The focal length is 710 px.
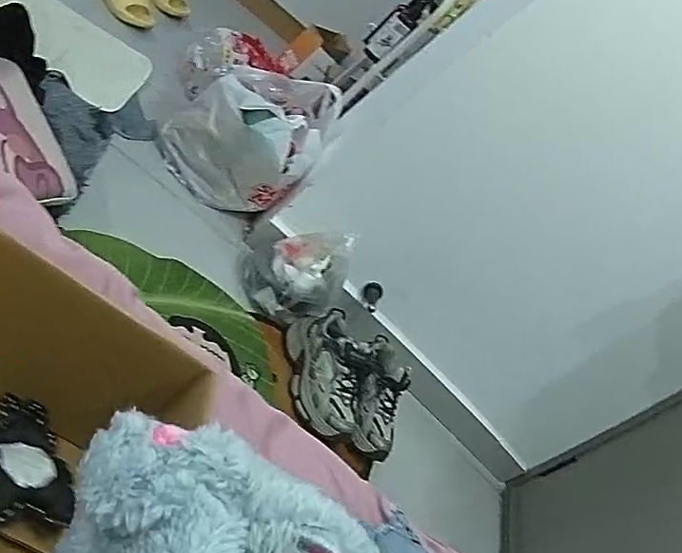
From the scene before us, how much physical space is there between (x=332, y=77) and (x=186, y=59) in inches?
13.62

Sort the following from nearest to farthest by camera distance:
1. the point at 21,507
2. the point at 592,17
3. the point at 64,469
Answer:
the point at 21,507
the point at 64,469
the point at 592,17

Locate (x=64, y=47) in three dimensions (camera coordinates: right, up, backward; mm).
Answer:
(-542, 499, -1348)

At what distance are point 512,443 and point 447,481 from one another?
236 millimetres

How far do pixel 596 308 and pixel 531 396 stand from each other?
27.7cm

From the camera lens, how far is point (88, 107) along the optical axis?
1289mm

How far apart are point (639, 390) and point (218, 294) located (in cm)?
97.9

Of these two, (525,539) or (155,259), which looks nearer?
(155,259)

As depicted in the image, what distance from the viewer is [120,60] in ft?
4.830

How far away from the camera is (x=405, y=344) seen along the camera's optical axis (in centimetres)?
155.9

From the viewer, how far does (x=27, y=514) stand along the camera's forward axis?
10.88 inches

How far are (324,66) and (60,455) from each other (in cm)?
152.0

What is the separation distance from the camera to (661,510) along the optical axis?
1327mm

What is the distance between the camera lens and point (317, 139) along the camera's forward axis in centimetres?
140.7

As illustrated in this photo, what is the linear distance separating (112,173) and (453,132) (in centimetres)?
63.6

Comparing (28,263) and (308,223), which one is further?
(308,223)

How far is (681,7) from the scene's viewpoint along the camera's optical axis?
1.096m

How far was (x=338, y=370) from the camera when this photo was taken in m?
1.246

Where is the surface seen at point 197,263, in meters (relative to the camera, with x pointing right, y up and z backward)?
(-0.258, 0.025, -1.269)

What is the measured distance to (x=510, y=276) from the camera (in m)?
1.451

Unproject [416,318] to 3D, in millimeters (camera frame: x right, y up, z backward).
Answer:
(163, -87, -1530)

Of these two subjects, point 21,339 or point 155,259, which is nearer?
point 21,339

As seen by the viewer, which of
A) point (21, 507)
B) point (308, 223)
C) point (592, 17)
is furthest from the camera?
point (308, 223)
